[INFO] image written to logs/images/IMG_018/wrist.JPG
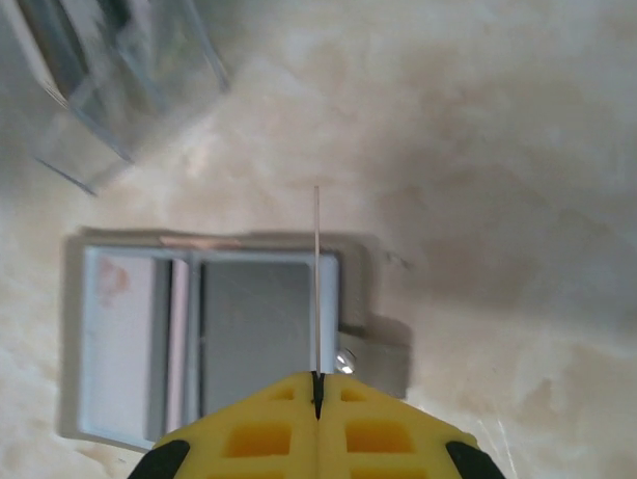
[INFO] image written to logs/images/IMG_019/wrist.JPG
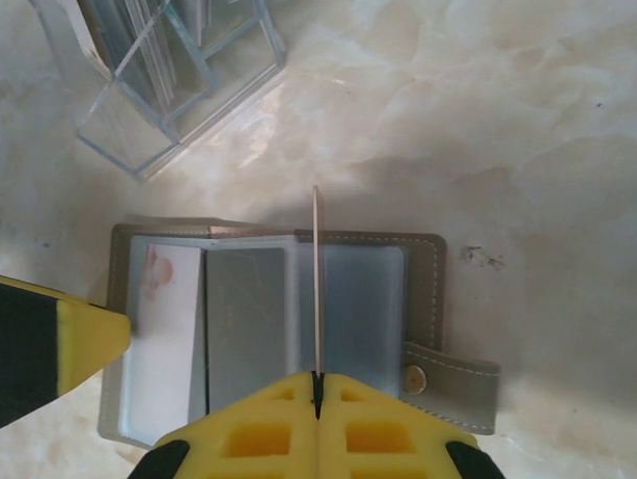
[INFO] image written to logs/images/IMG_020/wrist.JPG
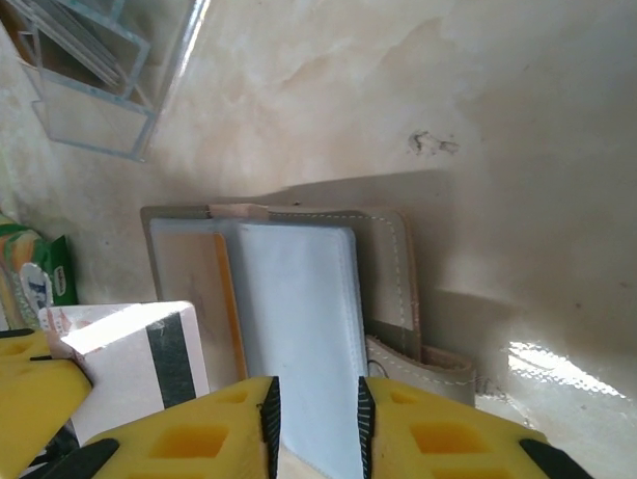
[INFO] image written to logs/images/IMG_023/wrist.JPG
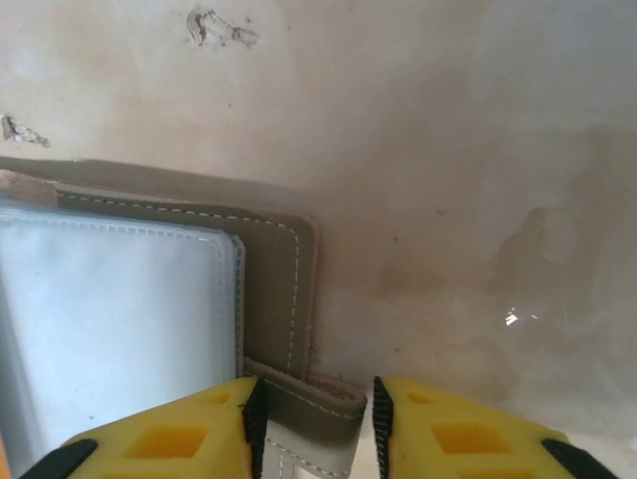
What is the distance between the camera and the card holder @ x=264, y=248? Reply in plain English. The camera is separated from the card holder @ x=264, y=248 by 4 in.
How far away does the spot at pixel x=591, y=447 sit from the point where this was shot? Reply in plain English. The spot at pixel x=591, y=447 is at a depth of 4 in.
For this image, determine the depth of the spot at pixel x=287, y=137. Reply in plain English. The camera sees the spot at pixel x=287, y=137 at a depth of 3 in.
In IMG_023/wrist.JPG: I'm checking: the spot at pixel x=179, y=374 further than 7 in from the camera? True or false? false
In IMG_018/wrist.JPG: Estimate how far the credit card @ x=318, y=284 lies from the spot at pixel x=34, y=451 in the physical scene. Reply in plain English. The 3D distance between the spot at pixel x=34, y=451 and the credit card @ x=318, y=284 comes to 8 in.
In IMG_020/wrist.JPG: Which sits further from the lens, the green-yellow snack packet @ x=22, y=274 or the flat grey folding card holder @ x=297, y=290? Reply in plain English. For the flat grey folding card holder @ x=297, y=290 versus the green-yellow snack packet @ x=22, y=274, the deeper object is the green-yellow snack packet.
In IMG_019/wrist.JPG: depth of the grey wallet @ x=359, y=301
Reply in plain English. The camera is separated from the grey wallet @ x=359, y=301 by 6 in.
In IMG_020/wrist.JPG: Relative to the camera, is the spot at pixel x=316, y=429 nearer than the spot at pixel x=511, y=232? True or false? false
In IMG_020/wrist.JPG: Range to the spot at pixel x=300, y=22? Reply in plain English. The spot at pixel x=300, y=22 sits 5 in from the camera.
